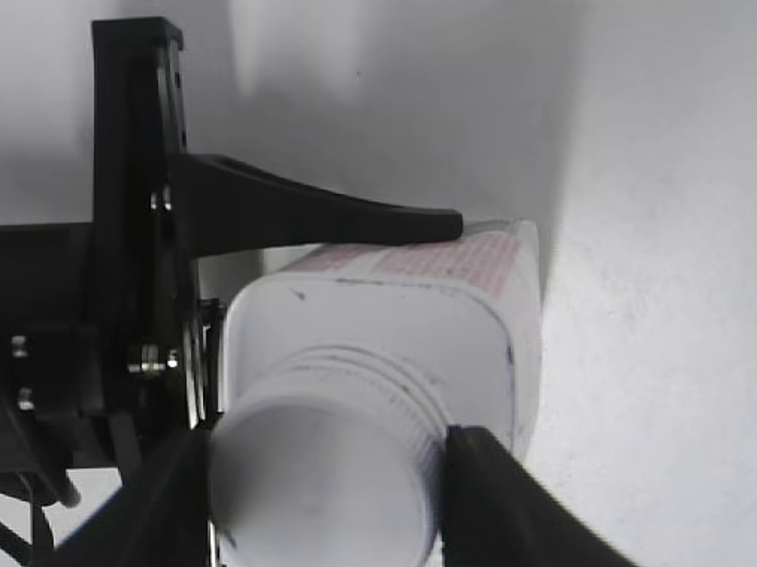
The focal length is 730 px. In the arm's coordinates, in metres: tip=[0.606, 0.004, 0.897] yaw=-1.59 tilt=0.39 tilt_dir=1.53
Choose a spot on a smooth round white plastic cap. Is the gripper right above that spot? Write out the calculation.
Smooth round white plastic cap: at (321, 509)
Where the gripper would land: (329, 484)
Offset right in the picture ~ 0.001 m
Offset up in the picture ~ -0.002 m
Picture right, in the arm's axes = (cos(yaw), sin(yaw)) = (cos(-1.59), sin(-1.59)) = (-0.019, -1.000)
Picture up, in the arm's axes = (-sin(yaw), cos(yaw)) = (1.000, -0.019)
Move = offset right * picture right + offset up * picture up = 0.001 * (-0.019, -1.000) + (-0.002) * (1.000, -0.019) = (-0.002, -0.001) m
Target = tip + move = (0.606, 0.004) + (-0.002, -0.001) = (0.604, 0.003) m
Length of the move = sqrt((-0.002)**2 + (-0.001)**2) = 0.002 m
Lined up (within 0.02 m)? 0.002 < 0.02, so yes
